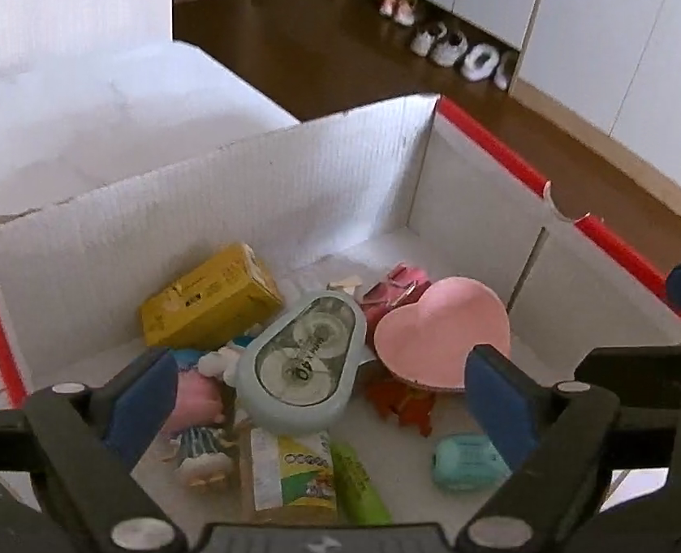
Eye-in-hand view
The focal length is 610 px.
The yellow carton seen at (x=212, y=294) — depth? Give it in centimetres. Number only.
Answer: 30.6
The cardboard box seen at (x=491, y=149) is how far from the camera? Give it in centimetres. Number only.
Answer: 34.3
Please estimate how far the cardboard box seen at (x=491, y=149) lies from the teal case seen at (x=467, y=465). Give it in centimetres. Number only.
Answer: 17.9
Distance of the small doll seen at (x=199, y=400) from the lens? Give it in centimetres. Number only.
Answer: 29.3
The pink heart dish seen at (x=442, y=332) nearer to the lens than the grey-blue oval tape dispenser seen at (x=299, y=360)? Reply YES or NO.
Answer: NO
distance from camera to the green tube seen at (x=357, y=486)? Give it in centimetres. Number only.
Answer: 28.5
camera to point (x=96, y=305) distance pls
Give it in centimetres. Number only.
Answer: 30.8
